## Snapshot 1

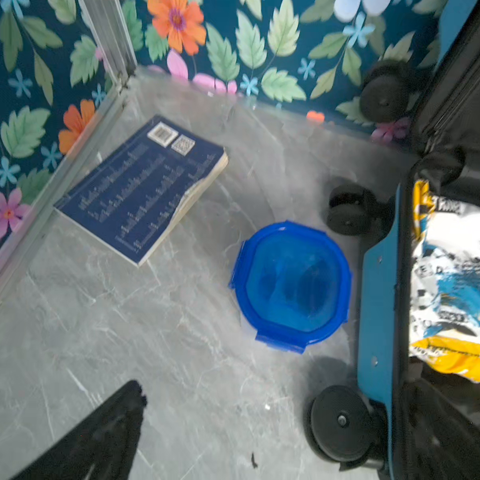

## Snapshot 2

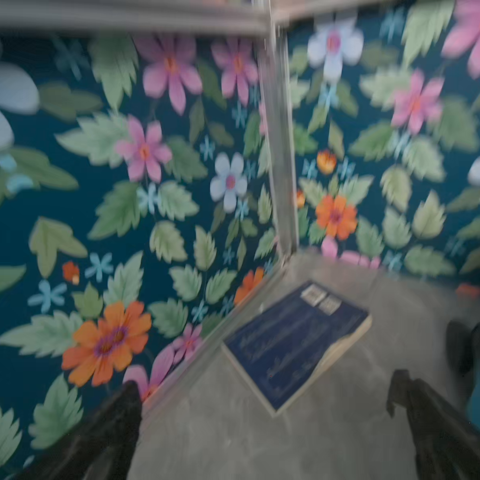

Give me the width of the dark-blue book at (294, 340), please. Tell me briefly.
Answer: Around 20.1 centimetres across.
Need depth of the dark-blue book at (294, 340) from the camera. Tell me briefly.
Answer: Estimated at 39.5 centimetres.
